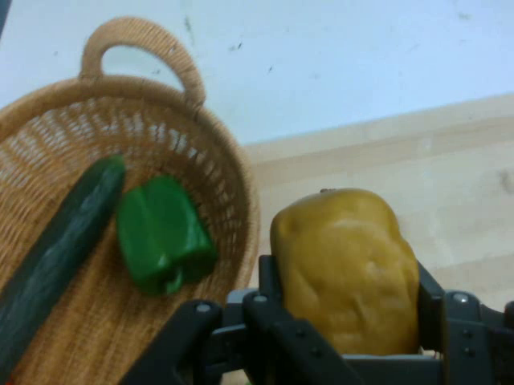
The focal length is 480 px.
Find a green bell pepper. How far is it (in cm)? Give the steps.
Location: (162, 234)
Edges: (135, 188), (184, 283)
Span in pixels = √((184 − 135)² + (283 − 188)²) = 107 px
Actual span ≈ 8.2 cm
Depth = focal length × actual span ÷ span in pixels = 480 × 8.2 ÷ 107 = 36.8 cm
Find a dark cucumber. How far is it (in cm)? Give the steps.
Location: (56, 257)
Edges: (29, 250), (72, 278)
Span in pixels = √((72 − 29)² + (278 − 250)²) = 51 px
Actual span ≈ 3.8 cm
Depth = focal length × actual span ÷ span in pixels = 480 × 3.8 ÷ 51 = 35.8 cm
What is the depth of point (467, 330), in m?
0.110
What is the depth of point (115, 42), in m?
0.360
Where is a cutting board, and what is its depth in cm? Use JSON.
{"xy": [450, 184], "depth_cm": 41.9}
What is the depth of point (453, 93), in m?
0.455
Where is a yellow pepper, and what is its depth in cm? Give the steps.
Location: (347, 269)
Edges: (280, 276), (418, 269)
Span in pixels = √((418 − 280)² + (276 − 269)²) = 138 px
Actual span ≈ 4.3 cm
Depth = focal length × actual span ÷ span in pixels = 480 × 4.3 ÷ 138 = 15.0 cm
